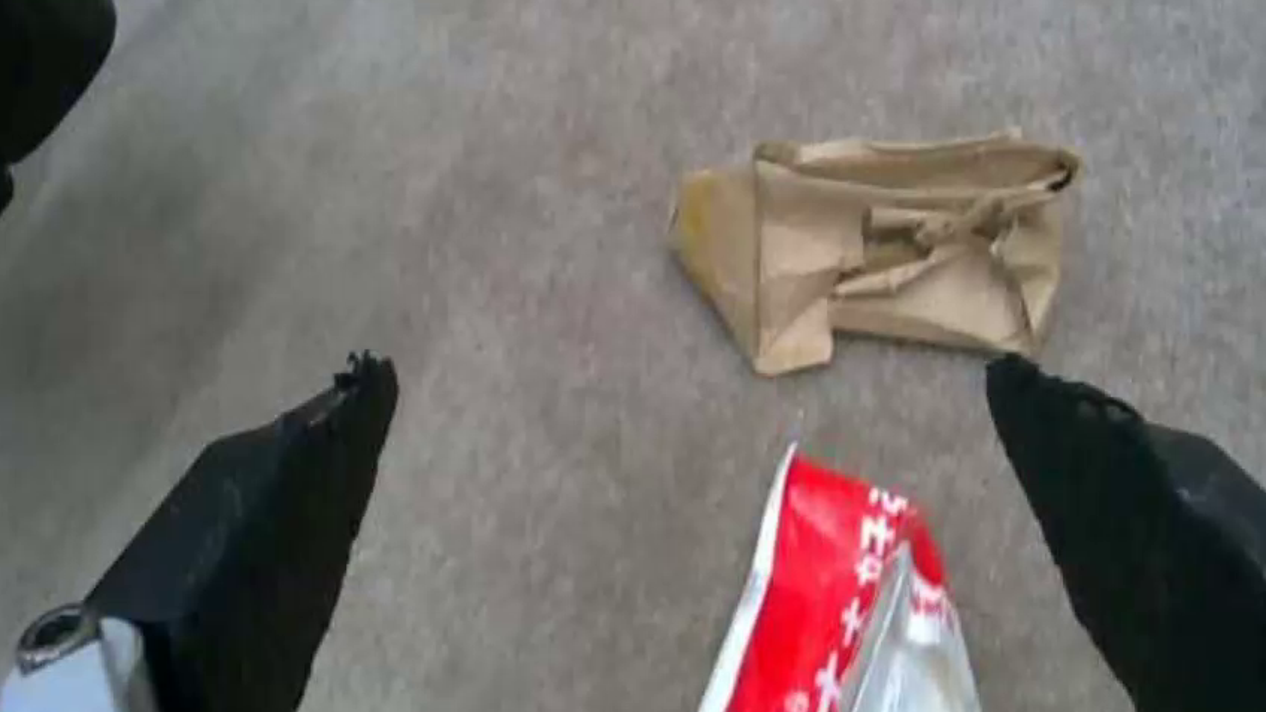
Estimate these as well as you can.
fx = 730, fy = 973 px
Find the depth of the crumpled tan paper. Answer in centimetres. 33.4 cm
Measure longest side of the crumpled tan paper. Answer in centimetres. 16.8 cm
